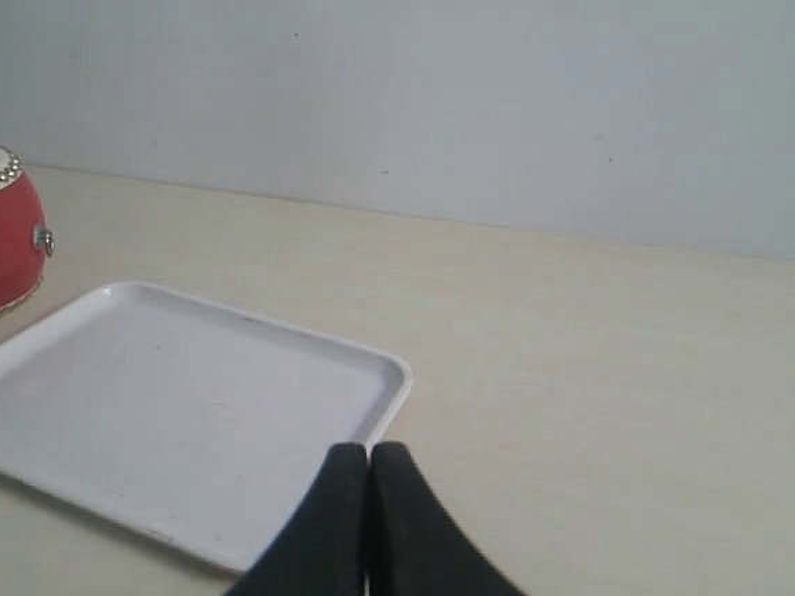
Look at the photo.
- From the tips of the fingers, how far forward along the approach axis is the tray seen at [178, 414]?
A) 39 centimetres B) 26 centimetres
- B) 26 centimetres
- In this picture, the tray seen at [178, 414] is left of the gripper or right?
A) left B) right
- A) left
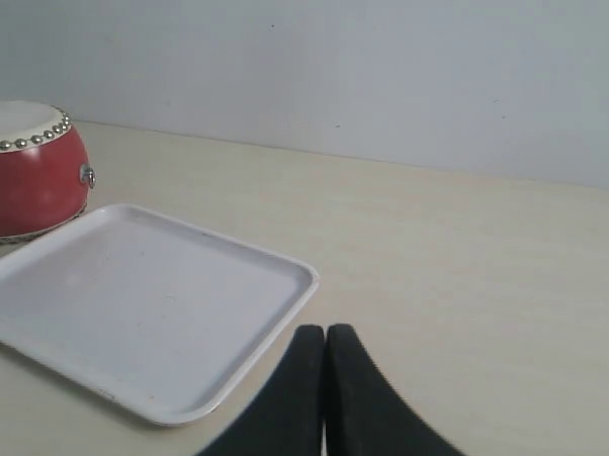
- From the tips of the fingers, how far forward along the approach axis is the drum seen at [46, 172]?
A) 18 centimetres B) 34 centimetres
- B) 34 centimetres
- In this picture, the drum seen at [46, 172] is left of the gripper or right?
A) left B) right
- A) left
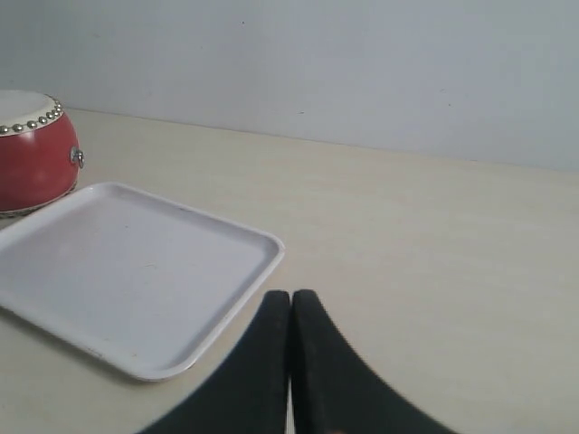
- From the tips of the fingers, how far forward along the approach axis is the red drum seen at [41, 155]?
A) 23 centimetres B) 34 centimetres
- B) 34 centimetres
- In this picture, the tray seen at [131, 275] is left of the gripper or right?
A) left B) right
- A) left
